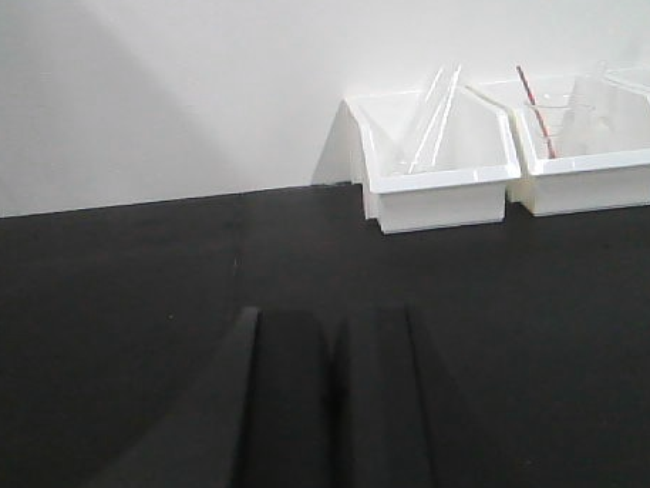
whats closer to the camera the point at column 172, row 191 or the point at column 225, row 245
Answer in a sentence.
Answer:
Of the two, the point at column 172, row 191 and the point at column 225, row 245, the one nearest the camera is the point at column 225, row 245.
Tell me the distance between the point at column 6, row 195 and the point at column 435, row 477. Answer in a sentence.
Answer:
The distance of the point at column 6, row 195 from the point at column 435, row 477 is about 35.7 inches.
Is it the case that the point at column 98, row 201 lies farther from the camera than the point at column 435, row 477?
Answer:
yes
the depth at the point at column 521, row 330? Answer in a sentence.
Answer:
The point at column 521, row 330 lies at roughly 20.5 inches from the camera.
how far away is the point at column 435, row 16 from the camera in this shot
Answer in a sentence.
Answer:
Along the camera's viewing axis, the point at column 435, row 16 is 33.3 inches out.
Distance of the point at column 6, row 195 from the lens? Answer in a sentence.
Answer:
Along the camera's viewing axis, the point at column 6, row 195 is 34.8 inches out.
